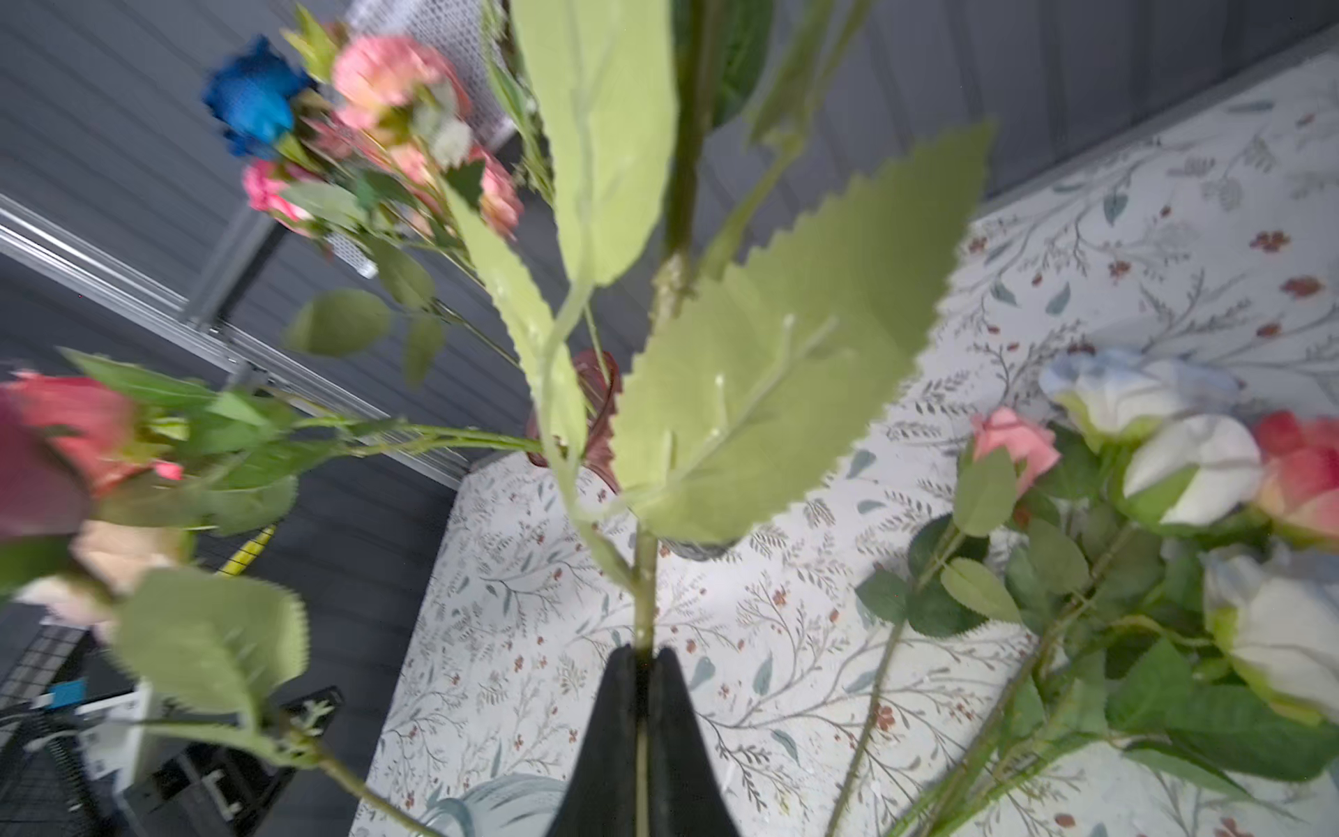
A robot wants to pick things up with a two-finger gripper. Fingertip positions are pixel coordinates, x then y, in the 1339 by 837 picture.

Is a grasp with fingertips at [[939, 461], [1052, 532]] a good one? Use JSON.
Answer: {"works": true}

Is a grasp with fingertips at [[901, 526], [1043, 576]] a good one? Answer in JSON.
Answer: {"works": false, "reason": "blocked"}

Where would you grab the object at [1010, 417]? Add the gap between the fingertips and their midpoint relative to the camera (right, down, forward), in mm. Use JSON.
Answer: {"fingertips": [[932, 478], [1043, 541]], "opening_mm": 75, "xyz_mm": [237, 65, 328]}

